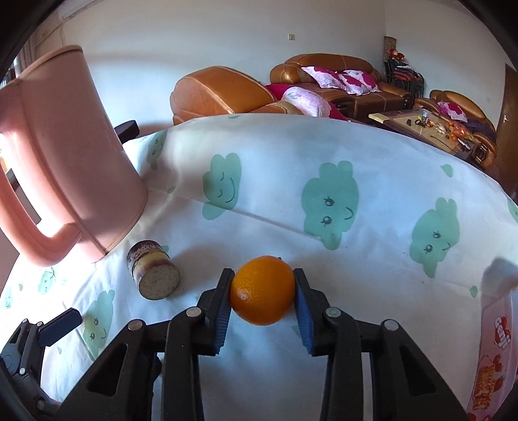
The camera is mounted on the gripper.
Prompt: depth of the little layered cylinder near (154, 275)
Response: 11.5 cm

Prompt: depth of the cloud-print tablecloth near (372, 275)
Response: 12.1 cm

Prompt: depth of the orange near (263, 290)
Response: 9.4 cm

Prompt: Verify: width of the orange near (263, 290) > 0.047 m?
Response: No

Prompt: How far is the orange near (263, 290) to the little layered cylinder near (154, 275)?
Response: 7.5 cm

